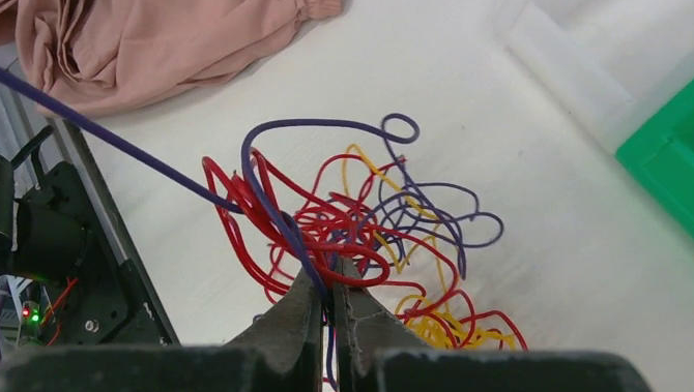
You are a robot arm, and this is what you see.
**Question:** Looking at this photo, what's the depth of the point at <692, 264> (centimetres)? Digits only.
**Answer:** 25.1

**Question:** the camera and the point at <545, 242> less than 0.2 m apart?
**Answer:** no

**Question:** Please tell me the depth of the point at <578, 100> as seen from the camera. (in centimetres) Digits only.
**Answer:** 27.4

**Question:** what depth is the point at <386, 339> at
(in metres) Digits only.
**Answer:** 0.079

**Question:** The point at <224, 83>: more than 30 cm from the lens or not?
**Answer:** yes

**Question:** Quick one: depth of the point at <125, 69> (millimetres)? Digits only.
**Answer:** 432

